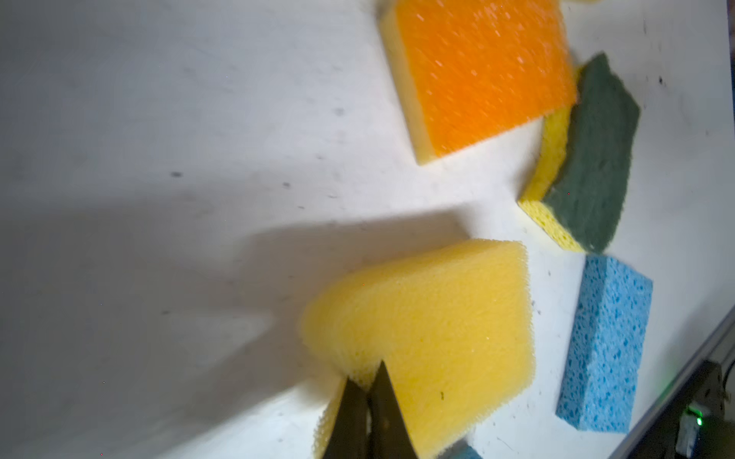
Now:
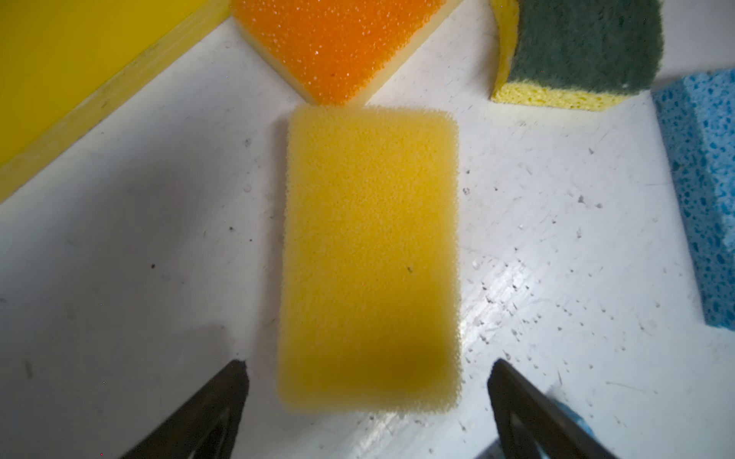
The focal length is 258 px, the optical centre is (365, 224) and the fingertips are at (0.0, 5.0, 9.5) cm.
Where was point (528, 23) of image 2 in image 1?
[571, 173]
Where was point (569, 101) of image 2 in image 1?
[556, 234]
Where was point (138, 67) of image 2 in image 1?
out of view
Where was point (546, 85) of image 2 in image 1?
[558, 218]
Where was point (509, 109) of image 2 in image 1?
[522, 215]
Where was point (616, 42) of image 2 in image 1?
[597, 216]
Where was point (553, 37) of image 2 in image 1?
[575, 190]
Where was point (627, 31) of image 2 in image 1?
[603, 213]
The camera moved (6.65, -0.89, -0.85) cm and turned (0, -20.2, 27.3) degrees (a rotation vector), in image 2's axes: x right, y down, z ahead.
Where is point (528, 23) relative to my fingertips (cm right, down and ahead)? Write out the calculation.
In image 1: (571, 173)
Lens distortion: small
Without the rotation = (571, 173) rotated by (0, 20.2, -27.3) degrees = (703, -6)
Disparity in x = 703 - 528 = 175 px
Pixels from centre = 703 - 365 = 338 px
Depth = (focal length * move right - pixels from centre * move ahead) / disparity = (258 * 6.65 - 338 * (-0.85)) / 175 = (1715.7 - (-287.3)) / 175 = 2003 / 175 = 11.4 cm
Right of the camera: about 7.2 cm
Down from the camera: about -8.3 cm
From the fingertips = (right, down, depth) - fingertips = (7.2, -8.3, 11.4) - (0.0, 5.0, 9.5) = (7.2, -13.3, 1.9) cm
Between the fingers? no
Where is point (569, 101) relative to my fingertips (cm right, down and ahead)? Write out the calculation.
In image 1: (556, 234)
Lens distortion: small
Without the rotation = (556, 234) rotated by (0, 20.2, -27.3) degrees = (725, 82)
Disparity in x = 725 - 569 = 156 px
Pixels from centre = 725 - 365 = 360 px
Depth = (focal length * move right - pixels from centre * move ahead) / disparity = (258 * 6.65 - 360 * (-0.85)) / 156 = (1715.7 - (-306)) / 156 = 2021.7 / 156 = 13.0 cm
Right of the camera: about 10.3 cm
Down from the camera: about -5.8 cm
From the fingertips = (right, down, depth) - fingertips = (10.3, -5.8, 13.0) - (0.0, 5.0, 9.5) = (10.3, -10.8, 3.5) cm
Between the fingers? no
